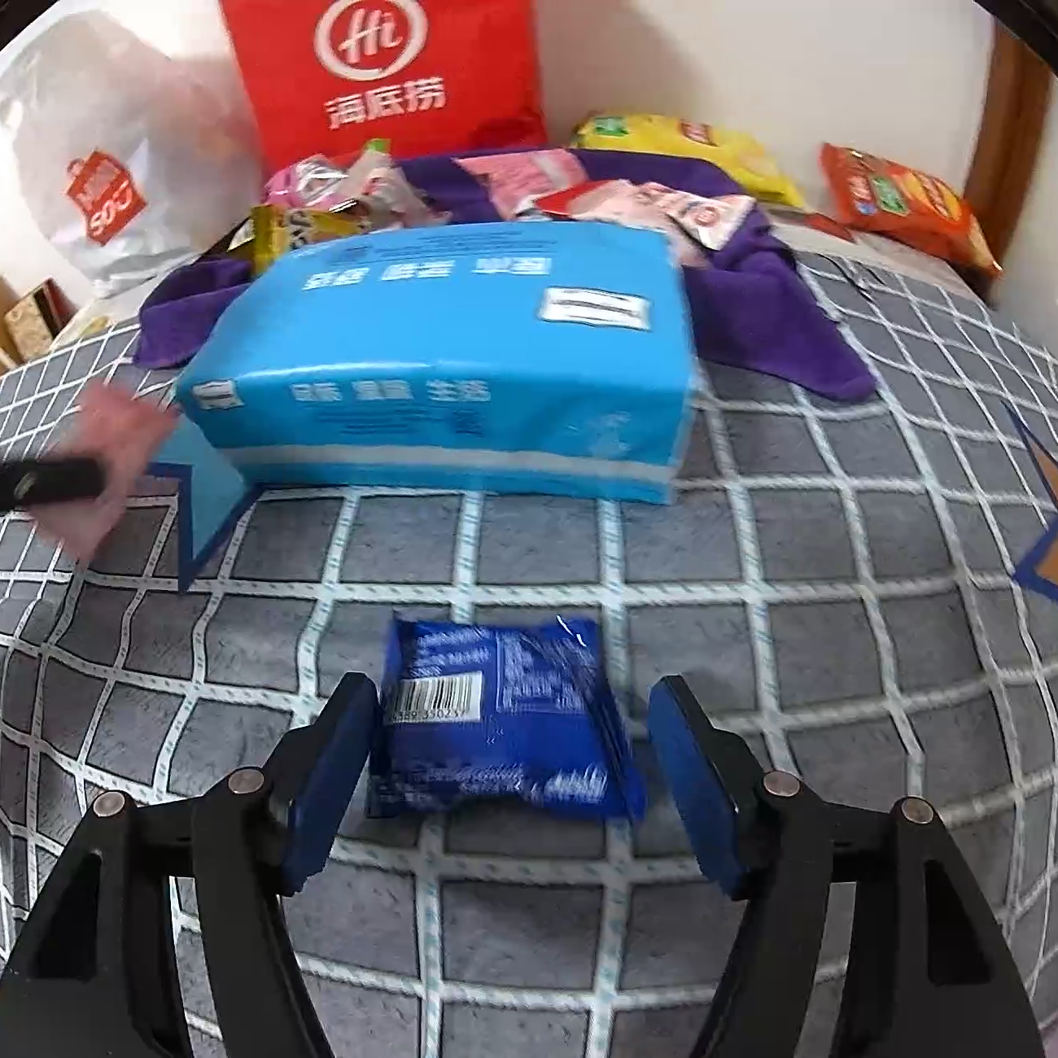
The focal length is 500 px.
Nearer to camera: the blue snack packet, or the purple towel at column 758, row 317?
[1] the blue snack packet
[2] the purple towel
1

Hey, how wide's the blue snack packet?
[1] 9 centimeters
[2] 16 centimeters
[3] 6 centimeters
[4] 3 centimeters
3

